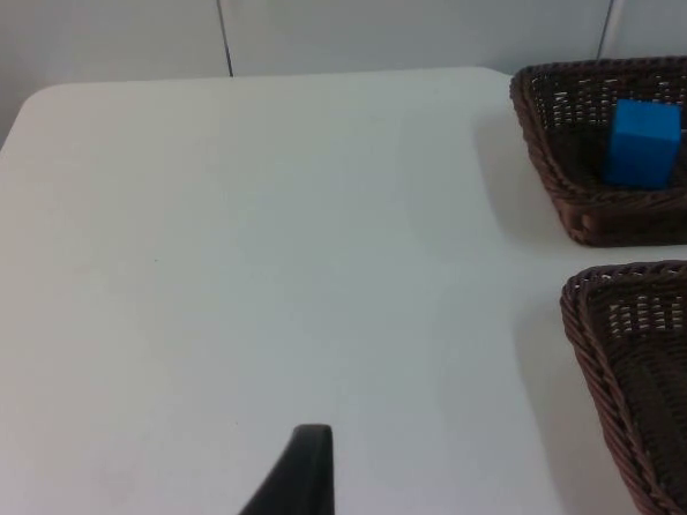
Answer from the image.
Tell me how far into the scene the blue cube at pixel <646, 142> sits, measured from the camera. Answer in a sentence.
From the lens, the blue cube at pixel <646, 142> is about 56.2 centimetres away.
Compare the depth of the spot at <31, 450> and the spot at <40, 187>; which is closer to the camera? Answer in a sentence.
Of the two, the spot at <31, 450> and the spot at <40, 187>, the one nearest the camera is the spot at <31, 450>.
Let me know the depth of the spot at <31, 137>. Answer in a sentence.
The spot at <31, 137> is at a depth of 69.9 centimetres.
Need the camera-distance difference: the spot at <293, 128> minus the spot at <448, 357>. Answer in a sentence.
The offset in depth of the spot at <293, 128> relative to the spot at <448, 357> is 20.5 centimetres.
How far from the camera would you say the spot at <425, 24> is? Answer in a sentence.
From the look of it, the spot at <425, 24> is 73.5 centimetres from the camera.
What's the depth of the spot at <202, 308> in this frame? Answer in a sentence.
In camera coordinates, the spot at <202, 308> has a depth of 53.6 centimetres.
